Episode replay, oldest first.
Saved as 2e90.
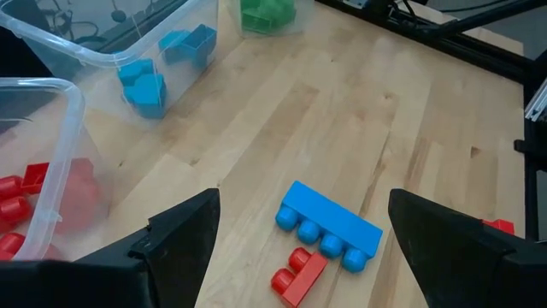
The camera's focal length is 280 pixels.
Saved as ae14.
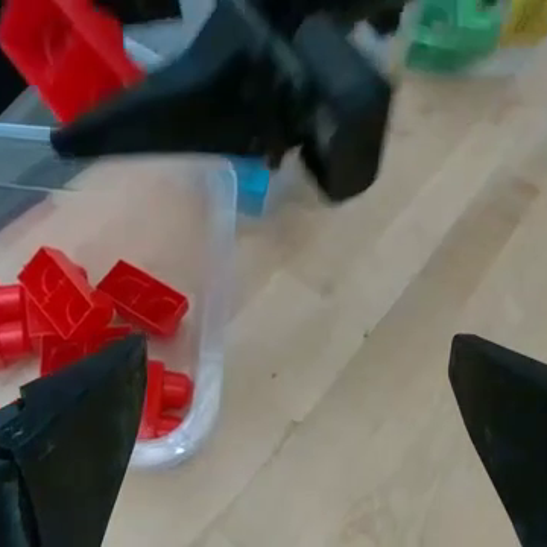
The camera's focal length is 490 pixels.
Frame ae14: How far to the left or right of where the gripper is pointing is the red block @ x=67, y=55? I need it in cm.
left by 7.8 cm

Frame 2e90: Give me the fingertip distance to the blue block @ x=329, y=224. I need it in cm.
approx. 25.1 cm

